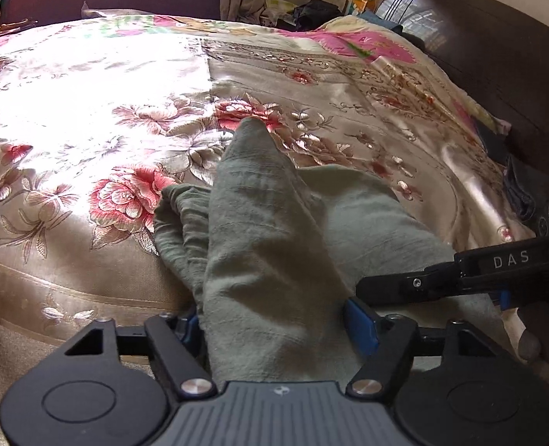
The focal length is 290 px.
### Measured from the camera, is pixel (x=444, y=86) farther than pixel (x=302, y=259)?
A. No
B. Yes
B. Yes

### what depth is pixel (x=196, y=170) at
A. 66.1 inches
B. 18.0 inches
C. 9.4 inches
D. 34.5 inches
C. 9.4 inches

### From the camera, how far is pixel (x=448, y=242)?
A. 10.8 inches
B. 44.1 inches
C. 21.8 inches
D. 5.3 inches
A. 10.8 inches

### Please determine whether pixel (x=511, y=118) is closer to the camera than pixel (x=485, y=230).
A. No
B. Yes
A. No

